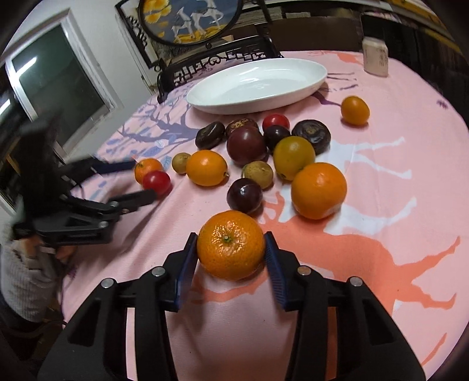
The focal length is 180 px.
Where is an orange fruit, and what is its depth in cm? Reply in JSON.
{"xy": [230, 241], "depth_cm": 10.1}
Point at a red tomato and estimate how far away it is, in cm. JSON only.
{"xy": [274, 119], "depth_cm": 18.1}
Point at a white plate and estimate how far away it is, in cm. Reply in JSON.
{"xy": [261, 85], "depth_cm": 30.3}
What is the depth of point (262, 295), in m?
0.103
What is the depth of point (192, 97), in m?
0.294
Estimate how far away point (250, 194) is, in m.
0.131
